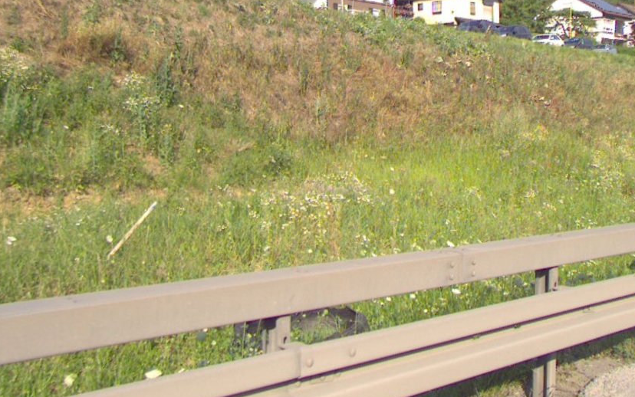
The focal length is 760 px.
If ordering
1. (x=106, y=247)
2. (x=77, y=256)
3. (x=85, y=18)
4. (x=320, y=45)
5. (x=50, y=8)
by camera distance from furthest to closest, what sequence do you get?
(x=320, y=45) > (x=50, y=8) > (x=85, y=18) > (x=106, y=247) > (x=77, y=256)

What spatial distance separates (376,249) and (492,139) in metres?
14.3

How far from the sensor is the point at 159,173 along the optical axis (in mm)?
12233

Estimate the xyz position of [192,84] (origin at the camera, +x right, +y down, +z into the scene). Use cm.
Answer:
(-266, -233, 1603)

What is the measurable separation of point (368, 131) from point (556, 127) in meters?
9.52

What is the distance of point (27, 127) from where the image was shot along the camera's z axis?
447 inches

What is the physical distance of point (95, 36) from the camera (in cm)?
1450

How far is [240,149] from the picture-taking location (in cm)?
1388

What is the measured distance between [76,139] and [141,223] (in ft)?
15.2

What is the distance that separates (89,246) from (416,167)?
9.25 m

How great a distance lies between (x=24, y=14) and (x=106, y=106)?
356 centimetres

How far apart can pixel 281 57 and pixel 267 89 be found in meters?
2.10

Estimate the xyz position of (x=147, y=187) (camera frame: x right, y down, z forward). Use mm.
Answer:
(-2640, -171, 11845)

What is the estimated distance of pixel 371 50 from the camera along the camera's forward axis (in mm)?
22393

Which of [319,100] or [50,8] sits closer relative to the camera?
[50,8]

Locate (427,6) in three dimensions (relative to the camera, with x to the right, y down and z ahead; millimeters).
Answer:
(10940, -18367, 74447)

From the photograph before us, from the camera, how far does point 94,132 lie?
37.8 ft

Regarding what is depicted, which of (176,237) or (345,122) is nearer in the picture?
(176,237)

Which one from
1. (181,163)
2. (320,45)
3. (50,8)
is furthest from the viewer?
(320,45)

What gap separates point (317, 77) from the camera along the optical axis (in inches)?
756

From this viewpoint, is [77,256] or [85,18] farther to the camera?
[85,18]

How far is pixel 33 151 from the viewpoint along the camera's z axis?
1059cm

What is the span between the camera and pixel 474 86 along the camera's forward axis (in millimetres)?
25640
